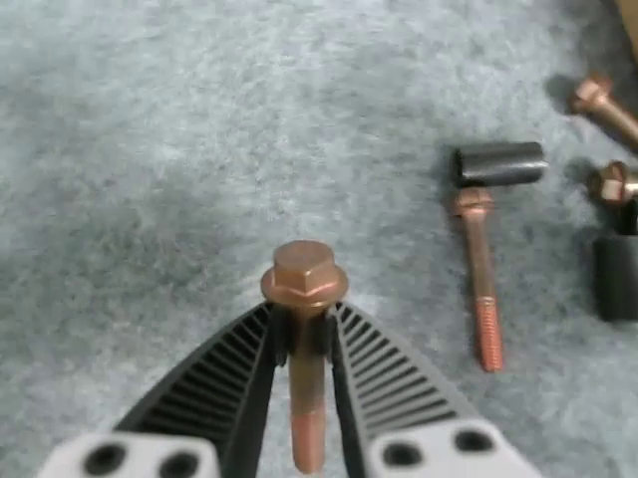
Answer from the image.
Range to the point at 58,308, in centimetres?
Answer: 19 cm
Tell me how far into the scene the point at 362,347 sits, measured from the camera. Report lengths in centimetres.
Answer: 10 cm
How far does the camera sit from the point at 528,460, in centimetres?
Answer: 17 cm
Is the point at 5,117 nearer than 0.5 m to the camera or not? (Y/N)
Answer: Y
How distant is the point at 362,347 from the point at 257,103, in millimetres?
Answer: 140 mm
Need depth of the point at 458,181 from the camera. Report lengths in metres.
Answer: 0.19 m
